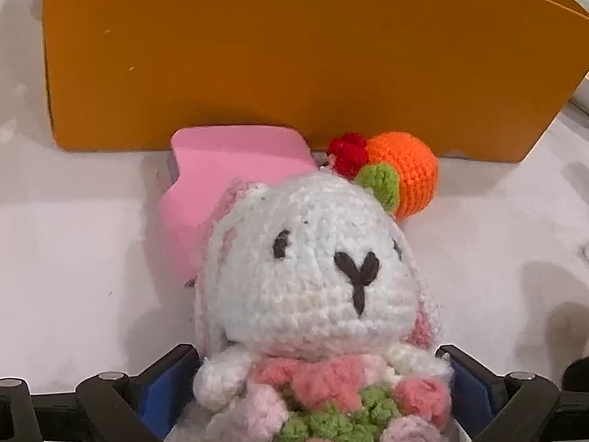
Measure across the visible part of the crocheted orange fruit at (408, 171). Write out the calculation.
Actual span ≈ 3.9 cm
Edges: (389, 132), (425, 207)
Span in pixels = √((425 − 389)² + (207 − 132)²) = 83 px
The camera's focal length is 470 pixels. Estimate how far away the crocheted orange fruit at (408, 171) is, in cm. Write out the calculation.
Distance from the camera = focal length × actual span / span in pixels = 470 × 3.9 / 83 = 22.1 cm
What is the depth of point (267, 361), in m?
0.11
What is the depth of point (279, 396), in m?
0.11
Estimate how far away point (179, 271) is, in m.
0.18
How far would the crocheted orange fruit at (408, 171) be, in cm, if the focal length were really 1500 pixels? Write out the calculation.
Distance from the camera = focal length × actual span / span in pixels = 1500 × 3.9 / 83 = 70.5 cm
